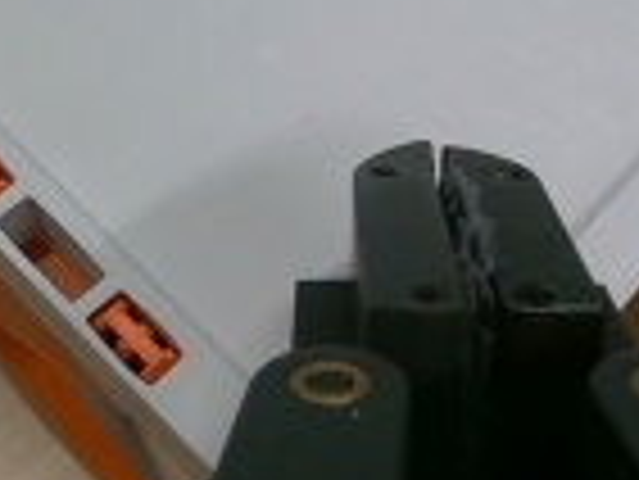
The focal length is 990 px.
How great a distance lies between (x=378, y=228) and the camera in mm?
87

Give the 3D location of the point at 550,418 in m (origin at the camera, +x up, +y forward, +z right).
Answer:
(-0.015, 0.080, 0.019)

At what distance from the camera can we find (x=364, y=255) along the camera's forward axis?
84 mm

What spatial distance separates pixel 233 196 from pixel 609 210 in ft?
0.15

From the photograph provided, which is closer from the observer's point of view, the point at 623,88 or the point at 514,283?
the point at 514,283

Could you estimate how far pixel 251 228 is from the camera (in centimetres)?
11.0

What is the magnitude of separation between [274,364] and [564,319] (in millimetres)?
23

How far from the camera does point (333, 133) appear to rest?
117 mm

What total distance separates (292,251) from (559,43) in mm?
46

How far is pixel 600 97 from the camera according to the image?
124 millimetres

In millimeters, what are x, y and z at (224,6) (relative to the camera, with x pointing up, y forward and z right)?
(29, 121, -12)

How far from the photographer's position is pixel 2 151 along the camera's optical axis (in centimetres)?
10.8

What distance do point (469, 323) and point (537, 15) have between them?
0.06 meters

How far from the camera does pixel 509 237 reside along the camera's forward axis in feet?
0.28

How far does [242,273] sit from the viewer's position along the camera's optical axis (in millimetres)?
108

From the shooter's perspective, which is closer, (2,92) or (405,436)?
(405,436)

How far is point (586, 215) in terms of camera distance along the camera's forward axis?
11.8 cm

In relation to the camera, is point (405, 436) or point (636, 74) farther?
point (636, 74)

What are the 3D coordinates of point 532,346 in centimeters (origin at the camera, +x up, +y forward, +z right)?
(-0.8, 7.8, 1.7)

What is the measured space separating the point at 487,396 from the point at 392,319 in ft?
0.04

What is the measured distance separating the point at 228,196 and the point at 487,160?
3.1 centimetres
